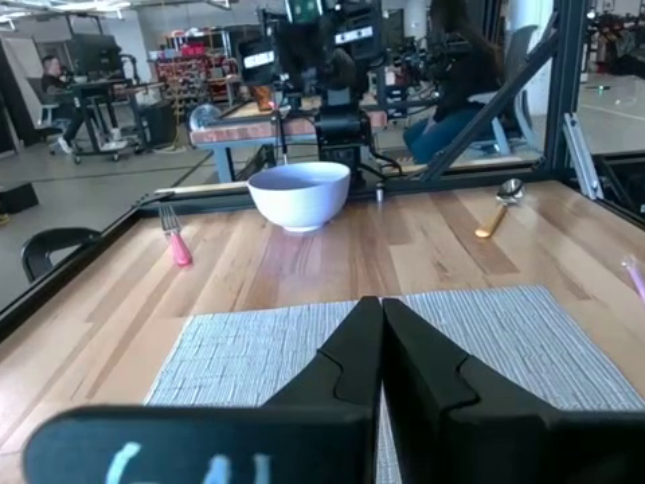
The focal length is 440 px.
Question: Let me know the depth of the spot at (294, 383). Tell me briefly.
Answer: Looks like 6.4 centimetres.

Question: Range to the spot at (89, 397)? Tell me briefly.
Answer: About 34.3 centimetres.

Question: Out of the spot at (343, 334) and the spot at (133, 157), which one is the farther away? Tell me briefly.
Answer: The spot at (133, 157) is further away.

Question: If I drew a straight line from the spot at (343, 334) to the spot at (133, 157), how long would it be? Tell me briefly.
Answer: About 455.0 centimetres apart.

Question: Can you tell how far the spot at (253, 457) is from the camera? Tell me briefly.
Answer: I'd say 3.5 centimetres.

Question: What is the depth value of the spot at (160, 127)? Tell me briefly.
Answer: It's about 415.6 centimetres away.

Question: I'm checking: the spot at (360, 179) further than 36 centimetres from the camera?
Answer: yep

